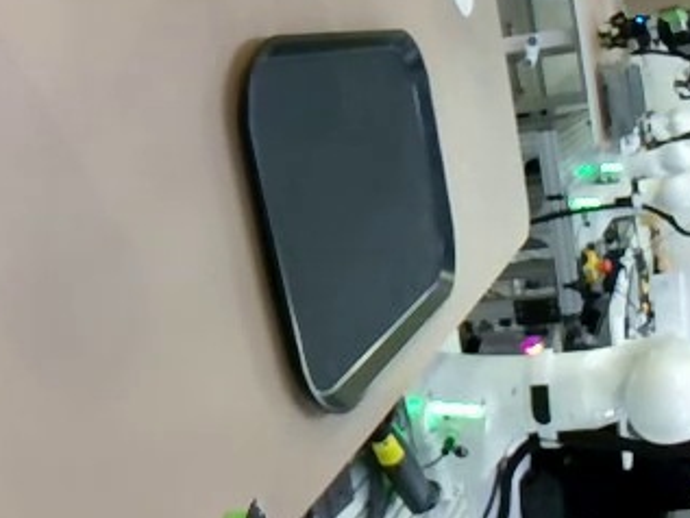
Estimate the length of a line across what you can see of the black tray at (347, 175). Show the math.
Real span ≈ 26.2 cm
Opposite edges: (322, 36), (381, 368)
Span in pixels = √((381 - 322)² + (368 - 36)²) = 337 px
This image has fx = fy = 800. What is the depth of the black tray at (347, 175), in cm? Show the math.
Distance from the camera = focal length · real span / span in pixels = 800 · 26.2 / 337 = 62.2 cm
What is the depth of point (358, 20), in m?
0.666
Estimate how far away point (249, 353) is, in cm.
46.7
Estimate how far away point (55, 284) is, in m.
0.324
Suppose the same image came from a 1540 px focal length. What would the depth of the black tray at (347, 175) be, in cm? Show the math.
Distance from the camera = focal length · real span / span in pixels = 1540 · 26.2 / 337 = 119.7 cm
